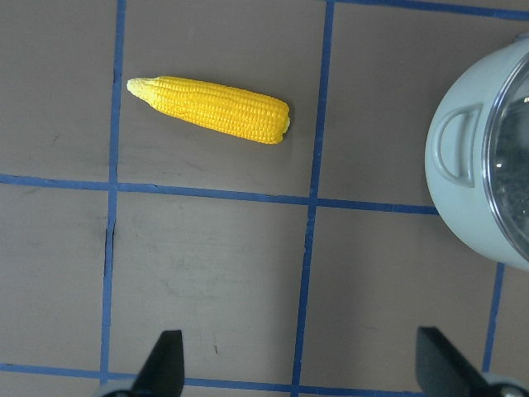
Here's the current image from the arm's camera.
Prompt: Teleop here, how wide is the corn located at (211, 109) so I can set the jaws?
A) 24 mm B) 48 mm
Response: B

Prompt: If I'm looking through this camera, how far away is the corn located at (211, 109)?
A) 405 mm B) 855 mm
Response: A

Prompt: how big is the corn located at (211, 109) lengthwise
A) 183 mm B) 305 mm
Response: A

